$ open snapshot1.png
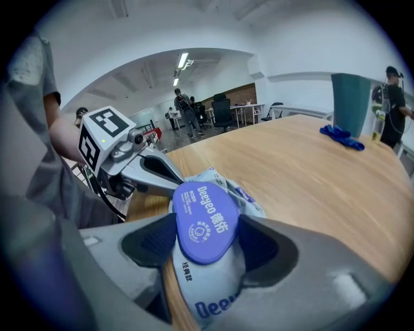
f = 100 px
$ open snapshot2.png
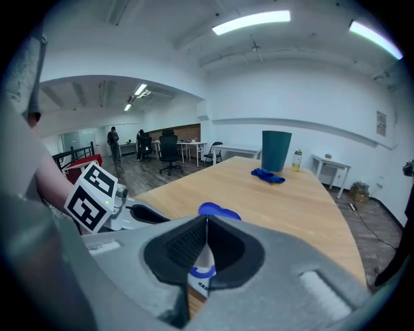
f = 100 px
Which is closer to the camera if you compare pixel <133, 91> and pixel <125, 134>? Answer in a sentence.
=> The closer one is pixel <133, 91>.
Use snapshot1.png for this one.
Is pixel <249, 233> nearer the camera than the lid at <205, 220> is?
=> yep
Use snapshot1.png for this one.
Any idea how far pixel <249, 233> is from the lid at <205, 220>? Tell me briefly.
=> Around 1.8 inches.
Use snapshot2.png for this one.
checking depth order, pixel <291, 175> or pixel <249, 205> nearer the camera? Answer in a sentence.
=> Pixel <249, 205> sits closer.
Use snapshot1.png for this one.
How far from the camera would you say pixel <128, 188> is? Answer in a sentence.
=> Its depth is about 5.9 inches.
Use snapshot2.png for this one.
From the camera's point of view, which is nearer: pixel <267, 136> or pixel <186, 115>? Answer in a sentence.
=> Pixel <267, 136> is nearer.
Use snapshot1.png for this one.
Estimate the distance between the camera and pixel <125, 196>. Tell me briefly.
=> About 6.0 inches from the camera.
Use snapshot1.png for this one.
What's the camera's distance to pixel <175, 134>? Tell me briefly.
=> About 179.3 inches.
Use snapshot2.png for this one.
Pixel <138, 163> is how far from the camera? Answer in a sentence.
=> It's 131.1 inches away.
